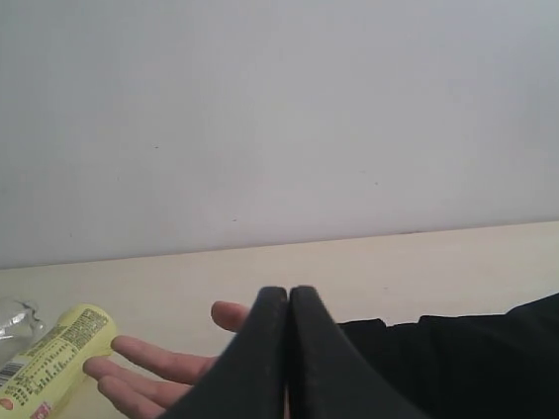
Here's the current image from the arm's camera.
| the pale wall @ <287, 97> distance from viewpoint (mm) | 635 |
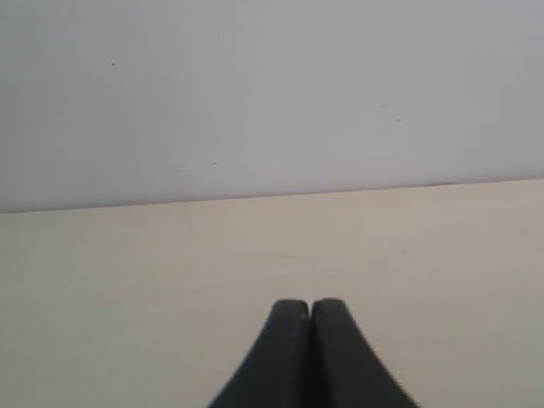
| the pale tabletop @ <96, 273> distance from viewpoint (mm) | 593 |
